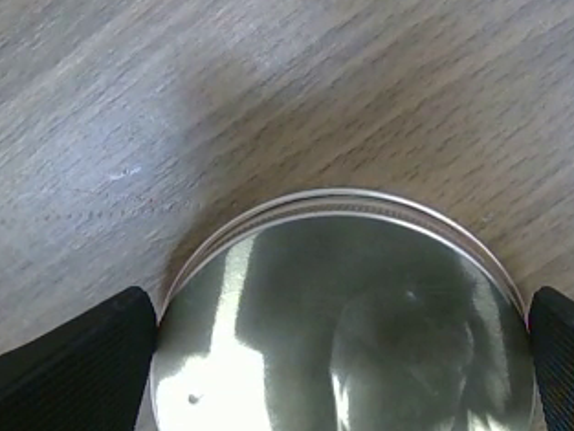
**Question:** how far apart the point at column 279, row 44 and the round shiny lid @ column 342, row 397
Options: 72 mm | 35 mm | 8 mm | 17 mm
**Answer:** 72 mm

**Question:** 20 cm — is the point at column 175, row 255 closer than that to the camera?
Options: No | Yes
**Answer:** Yes

